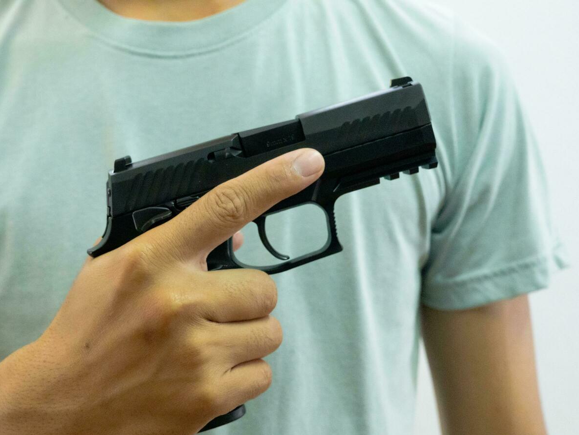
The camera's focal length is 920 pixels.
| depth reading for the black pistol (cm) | 47.6 |
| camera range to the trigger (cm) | 49.4 |
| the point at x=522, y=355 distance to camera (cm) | 56.6 |
